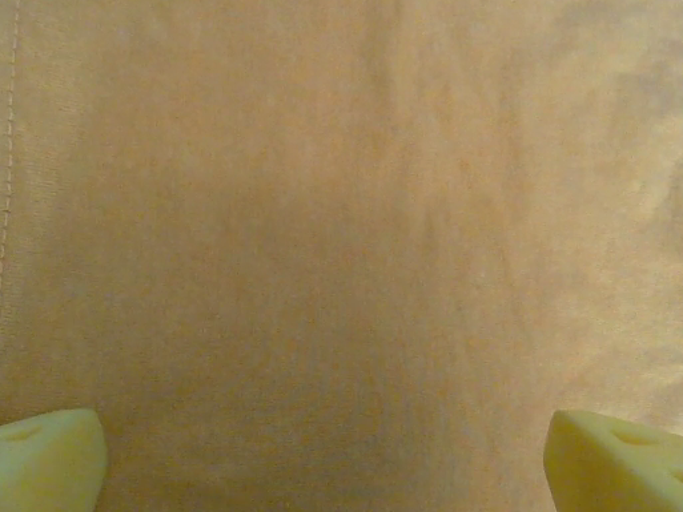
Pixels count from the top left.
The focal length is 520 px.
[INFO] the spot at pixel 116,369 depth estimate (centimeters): 9.8
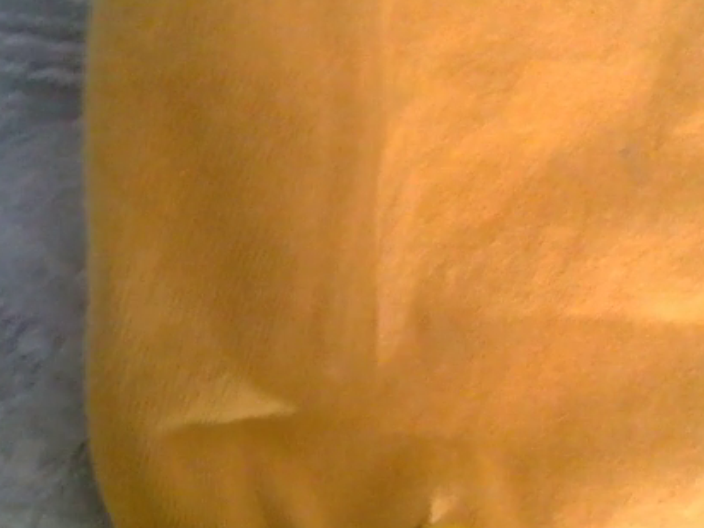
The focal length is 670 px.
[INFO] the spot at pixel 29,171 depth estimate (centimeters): 6.6
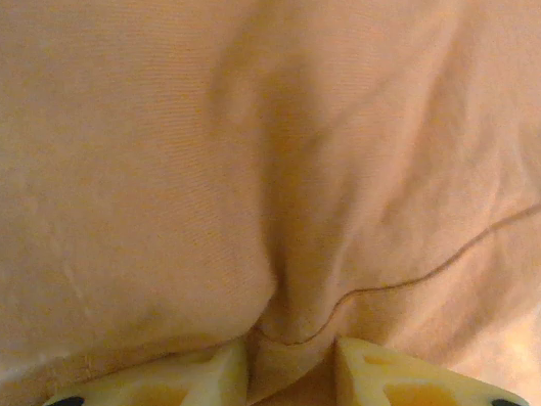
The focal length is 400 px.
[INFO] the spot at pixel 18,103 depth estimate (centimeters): 6.4
